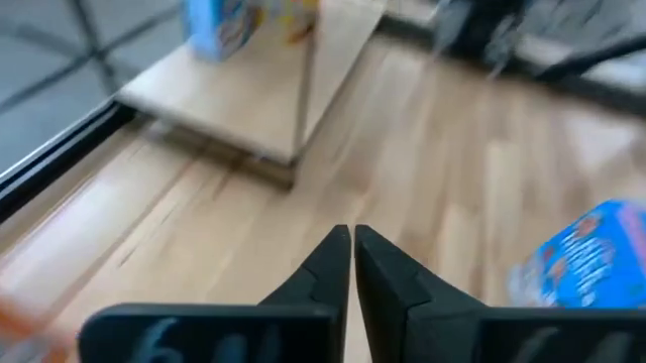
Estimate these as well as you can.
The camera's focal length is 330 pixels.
left shift needed to align gripper with the blue cereal box at pixel (220, 21)?
1) No 2) Yes

2

How far past the fingertips, in the pointing direction, is the blue cereal box at pixel (220, 21)?
1) 1890 mm 2) 293 mm 3) 1015 mm 4) 545 mm

2

